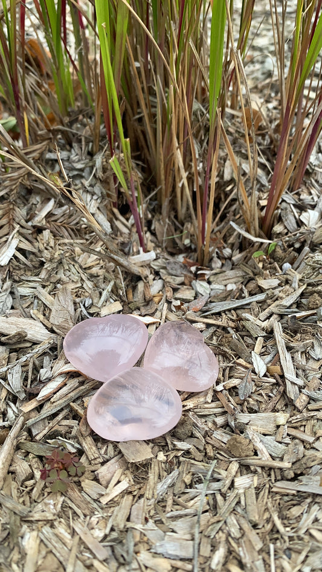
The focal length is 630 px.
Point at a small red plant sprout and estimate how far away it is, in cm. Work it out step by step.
Pixel: (61, 469)
Endpoints: (50, 487), (73, 455)
Size in pixels = √((73 − 50)² + (487 − 455)²) = 39 px
True size ≈ 1.8 cm
Depth = focal length × true size / size in pixels = 630 × 1.8 / 39 = 29.1 cm
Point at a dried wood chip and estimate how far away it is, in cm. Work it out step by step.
Pixel: (286, 362)
Endpoints: (275, 320), (295, 400)
Size in pixels = √((295 − 275)² + (400 − 320)²) = 82 px
True size ≈ 4.3 cm
Depth = focal length × true size / size in pixels = 630 × 4.3 / 82 = 33.0 cm
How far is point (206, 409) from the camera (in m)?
0.308
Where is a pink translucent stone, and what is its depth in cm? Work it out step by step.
Pixel: (134, 407)
Endpoints: (87, 414), (180, 400)
Size in pixels = √((180 − 87)² + (414 − 400)²) = 94 px
True size ≈ 4.4 cm
Depth = focal length × true size / size in pixels = 630 × 4.4 / 94 = 29.5 cm
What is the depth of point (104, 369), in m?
0.308
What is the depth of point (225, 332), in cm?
34.2
